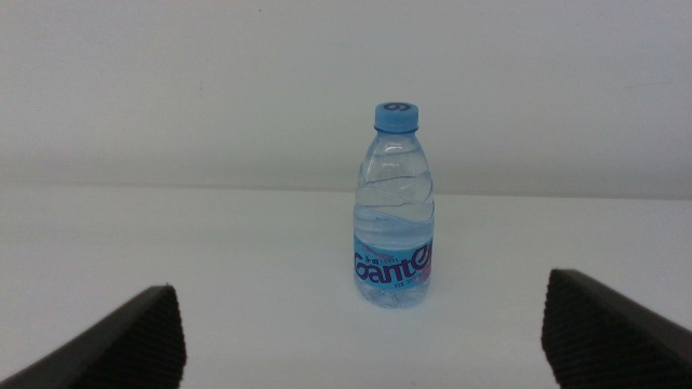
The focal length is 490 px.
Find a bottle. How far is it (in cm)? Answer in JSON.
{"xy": [395, 204], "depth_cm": 34.8}
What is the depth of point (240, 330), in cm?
38.2
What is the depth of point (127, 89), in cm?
62.5
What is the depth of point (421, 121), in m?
0.613
